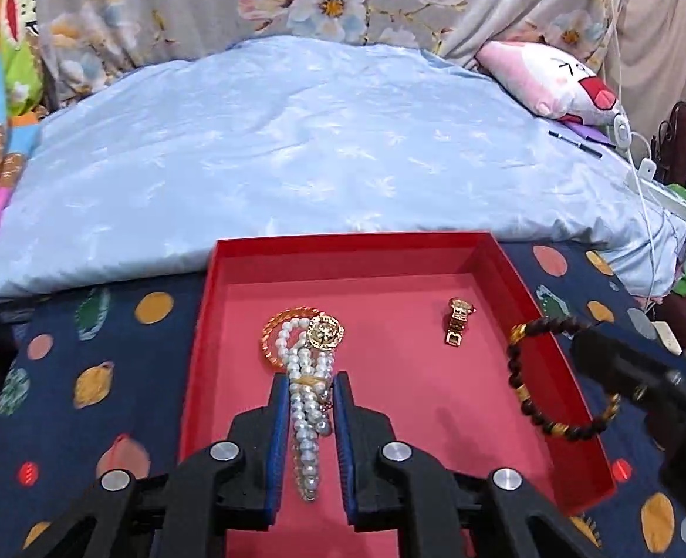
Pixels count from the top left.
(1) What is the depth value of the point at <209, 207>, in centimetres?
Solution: approx. 33.3 centimetres
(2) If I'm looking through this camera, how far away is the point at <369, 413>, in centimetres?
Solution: approx. 9.5 centimetres
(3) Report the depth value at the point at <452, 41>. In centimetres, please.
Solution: approx. 88.0 centimetres
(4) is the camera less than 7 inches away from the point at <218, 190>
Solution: no
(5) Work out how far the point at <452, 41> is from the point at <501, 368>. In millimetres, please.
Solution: approx. 1019 millimetres
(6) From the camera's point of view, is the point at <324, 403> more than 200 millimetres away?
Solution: no
